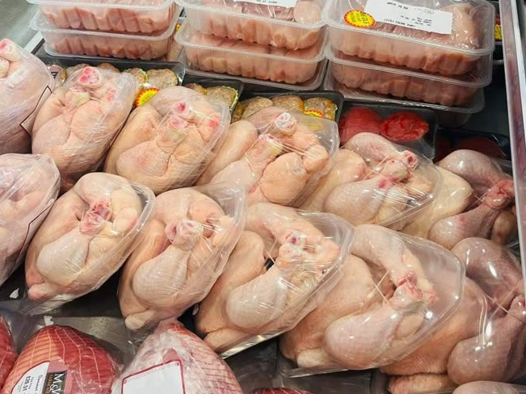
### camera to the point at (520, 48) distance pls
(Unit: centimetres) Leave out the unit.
80.5

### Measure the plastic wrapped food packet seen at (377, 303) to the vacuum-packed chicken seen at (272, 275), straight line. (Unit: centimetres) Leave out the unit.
11.8

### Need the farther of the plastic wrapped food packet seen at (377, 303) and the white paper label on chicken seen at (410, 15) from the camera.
white paper label on chicken

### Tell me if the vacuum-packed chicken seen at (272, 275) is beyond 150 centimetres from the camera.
no

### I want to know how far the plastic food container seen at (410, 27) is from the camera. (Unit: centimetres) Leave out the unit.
113.4

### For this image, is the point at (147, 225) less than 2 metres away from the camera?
yes

